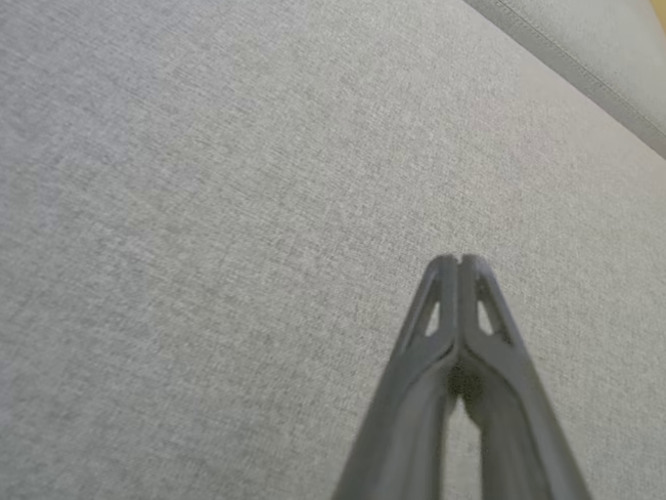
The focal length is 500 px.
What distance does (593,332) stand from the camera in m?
0.22

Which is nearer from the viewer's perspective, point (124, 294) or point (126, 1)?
point (124, 294)

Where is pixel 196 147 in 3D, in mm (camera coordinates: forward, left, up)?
(183, 45, 35)

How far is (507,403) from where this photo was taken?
6.8 cm

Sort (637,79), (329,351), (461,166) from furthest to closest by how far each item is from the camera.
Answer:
(637,79), (461,166), (329,351)

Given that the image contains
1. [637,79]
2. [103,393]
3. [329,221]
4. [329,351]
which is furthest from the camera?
[637,79]

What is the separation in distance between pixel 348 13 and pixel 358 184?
0.389ft

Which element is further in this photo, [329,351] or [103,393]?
[329,351]

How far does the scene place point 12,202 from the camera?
6.03 inches

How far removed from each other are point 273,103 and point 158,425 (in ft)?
0.40

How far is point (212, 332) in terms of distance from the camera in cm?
15.6

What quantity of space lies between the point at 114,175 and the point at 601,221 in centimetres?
24.4

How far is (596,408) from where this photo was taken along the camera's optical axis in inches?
7.79

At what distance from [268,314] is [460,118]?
15.7cm

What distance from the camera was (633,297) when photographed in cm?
24.6

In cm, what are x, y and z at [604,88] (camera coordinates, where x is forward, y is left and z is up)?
(56.1, -33.5, 20.3)

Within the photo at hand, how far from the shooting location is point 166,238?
6.45 inches

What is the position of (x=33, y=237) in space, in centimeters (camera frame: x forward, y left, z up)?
(15.1, 7.7, 0.4)

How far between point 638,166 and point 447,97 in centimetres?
19.8

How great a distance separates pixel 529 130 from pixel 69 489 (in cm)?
27.1

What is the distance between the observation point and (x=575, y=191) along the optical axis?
275 mm

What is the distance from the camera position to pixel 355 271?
7.24 inches

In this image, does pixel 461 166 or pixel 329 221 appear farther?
pixel 461 166
